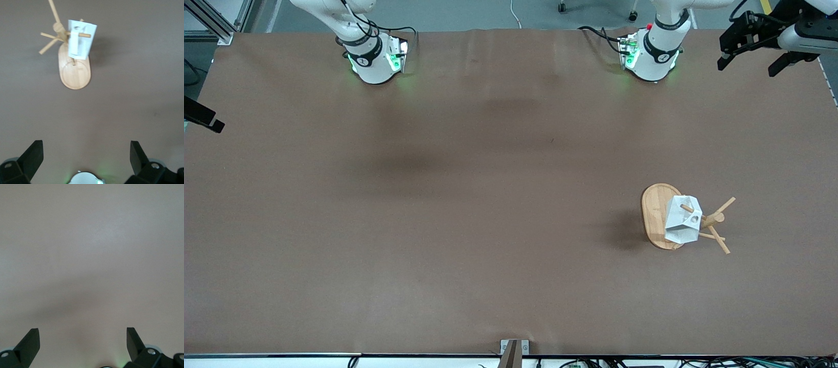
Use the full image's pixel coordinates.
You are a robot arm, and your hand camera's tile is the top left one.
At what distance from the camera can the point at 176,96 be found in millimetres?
693

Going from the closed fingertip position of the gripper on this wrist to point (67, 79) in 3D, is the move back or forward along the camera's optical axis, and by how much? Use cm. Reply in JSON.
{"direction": "forward", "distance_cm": 51.3}

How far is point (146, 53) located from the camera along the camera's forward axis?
0.672m

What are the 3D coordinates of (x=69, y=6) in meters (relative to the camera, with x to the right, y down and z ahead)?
(-0.099, -0.372, 0.651)

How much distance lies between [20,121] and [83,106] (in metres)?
0.309

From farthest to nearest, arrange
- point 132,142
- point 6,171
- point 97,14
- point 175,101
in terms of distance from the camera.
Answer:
1. point 175,101
2. point 97,14
3. point 132,142
4. point 6,171

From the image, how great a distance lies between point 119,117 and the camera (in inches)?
27.78

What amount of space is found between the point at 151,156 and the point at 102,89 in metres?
0.418

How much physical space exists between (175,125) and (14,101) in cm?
77.7

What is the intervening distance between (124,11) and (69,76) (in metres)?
0.376

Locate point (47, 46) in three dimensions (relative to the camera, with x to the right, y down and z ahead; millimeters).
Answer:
(-127, -129, 427)

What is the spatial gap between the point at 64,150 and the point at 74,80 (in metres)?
0.345

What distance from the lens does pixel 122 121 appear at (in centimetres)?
70.8

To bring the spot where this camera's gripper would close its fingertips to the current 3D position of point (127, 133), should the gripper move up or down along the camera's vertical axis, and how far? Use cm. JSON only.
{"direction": "down", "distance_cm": 13.8}

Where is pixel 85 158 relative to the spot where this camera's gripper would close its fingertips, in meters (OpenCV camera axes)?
(-0.023, 0.265, 0.567)

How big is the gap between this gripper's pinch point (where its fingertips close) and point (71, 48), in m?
0.336

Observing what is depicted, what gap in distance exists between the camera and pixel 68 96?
0.695 m

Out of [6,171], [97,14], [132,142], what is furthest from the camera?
[97,14]

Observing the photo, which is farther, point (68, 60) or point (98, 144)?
point (98, 144)

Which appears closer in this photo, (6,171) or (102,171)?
(6,171)

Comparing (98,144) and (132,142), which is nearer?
(132,142)

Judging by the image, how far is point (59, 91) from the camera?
2.271 feet

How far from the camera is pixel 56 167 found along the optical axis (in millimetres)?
737

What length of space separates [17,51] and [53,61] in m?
0.165

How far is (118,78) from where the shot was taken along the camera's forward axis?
2.246ft

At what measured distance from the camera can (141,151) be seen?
0.126m

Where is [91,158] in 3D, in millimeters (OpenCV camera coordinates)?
(-5, 330, 731)
